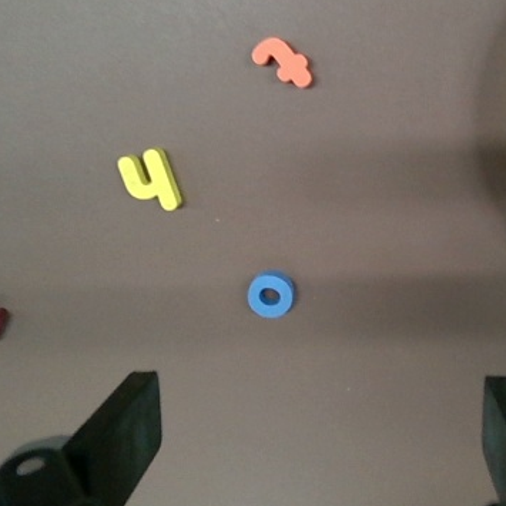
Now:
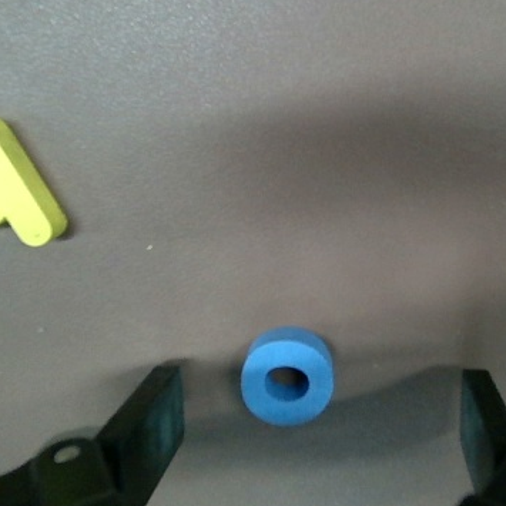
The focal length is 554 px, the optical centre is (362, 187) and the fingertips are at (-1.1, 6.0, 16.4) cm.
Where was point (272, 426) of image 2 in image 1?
[260, 316]
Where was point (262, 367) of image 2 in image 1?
[259, 287]
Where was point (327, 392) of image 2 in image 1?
[288, 303]
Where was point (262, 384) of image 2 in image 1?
[258, 295]
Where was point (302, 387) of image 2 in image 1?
[277, 299]
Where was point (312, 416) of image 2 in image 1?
[280, 314]
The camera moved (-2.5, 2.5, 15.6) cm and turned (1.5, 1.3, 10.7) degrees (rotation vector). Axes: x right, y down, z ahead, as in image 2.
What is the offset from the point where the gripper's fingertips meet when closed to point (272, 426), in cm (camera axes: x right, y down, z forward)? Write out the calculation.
In image 1: (260, 316)
Lens distortion: small
Without the rotation = (260, 316) rotated by (-1.5, -1.3, -10.7) degrees = (274, 350)
Shift in y = 350 - 426 = -76 px
Pixels from centre = 350 - 187 = 163 px
Depth = (focal length * move down - pixels from centre * move ahead) / shift = (554 * 2.5 - 163 * 15.6) / (-76) = (1385 - 2542.8) / (-76) = -1157.8 / (-76) = 15.2 cm
Right of the camera = (x - centre x) * depth / focal length = (272 - 362) * 15.2 / 554 = -2.5 cm
Down from the camera = (y - centre y) * depth / focal length = (426 - 187) * 15.2 / 554 = 6.6 cm
From the fingertips = (right, down, depth) - fingertips = (-2.5, 6.6, 15.2) - (-1.1, 6.0, 16.4) = (-1.4, 0.6, -1.2) cm
Is that point where the fingertips would close? yes
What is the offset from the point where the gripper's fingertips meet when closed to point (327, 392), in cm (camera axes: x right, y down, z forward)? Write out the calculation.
In image 1: (288, 303)
Lens distortion: small
Without the rotation = (288, 303) rotated by (-1.5, -1.3, -10.7) degrees = (299, 332)
Shift in y = 332 - 392 = -60 px
Pixels from centre = 332 - 187 = 145 px
Depth = (focal length * move down - pixels from centre * move ahead) / shift = (554 * 2.5 - 145 * 15.6) / (-60) = (1385 - 2262) / (-60) = -877 / (-60) = 14.6 cm
Right of the camera = (x - centre x) * depth / focal length = (327 - 362) * 14.6 / 554 = -0.9 cm
Down from the camera = (y - centre y) * depth / focal length = (392 - 187) * 14.6 / 554 = 5.4 cm
From the fingertips = (right, down, depth) - fingertips = (-0.9, 5.4, 14.6) - (-1.1, 6.0, 16.4) = (0.2, -0.6, -1.8) cm
Is that point where the fingertips would close? yes
